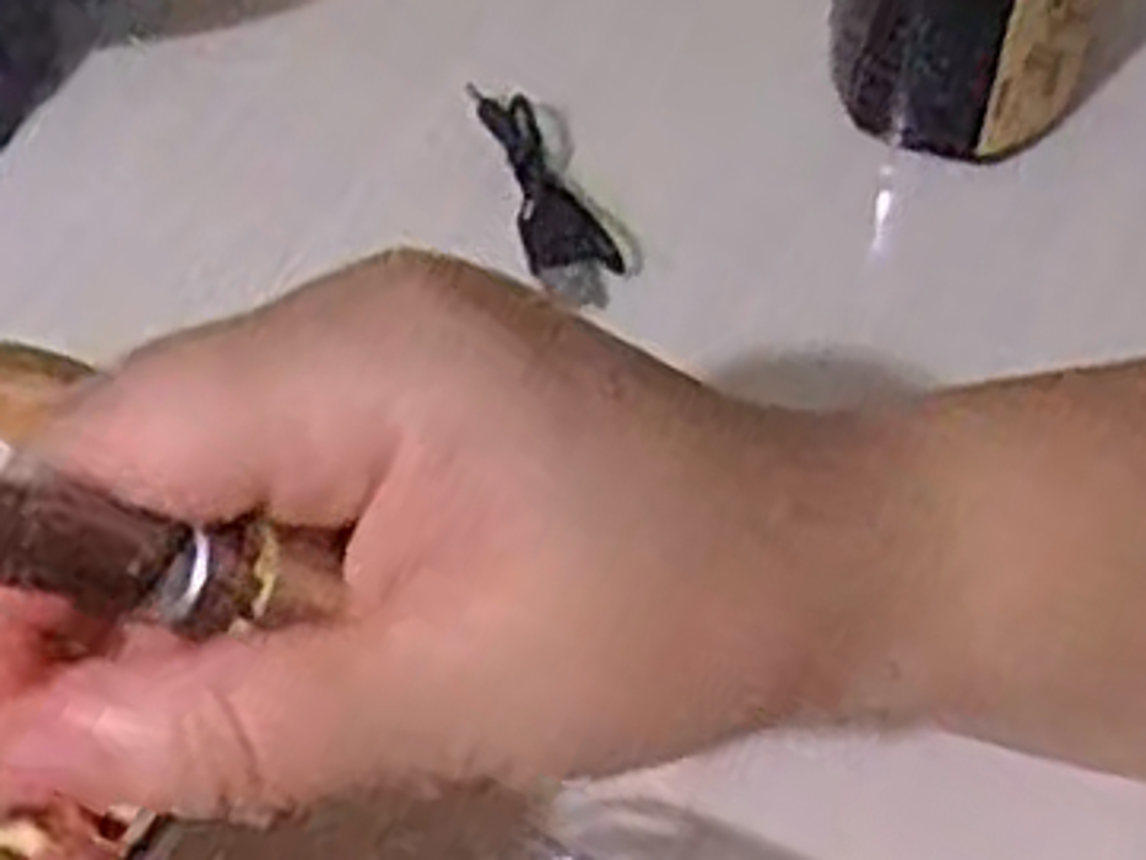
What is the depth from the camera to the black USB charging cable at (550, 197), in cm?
46.2
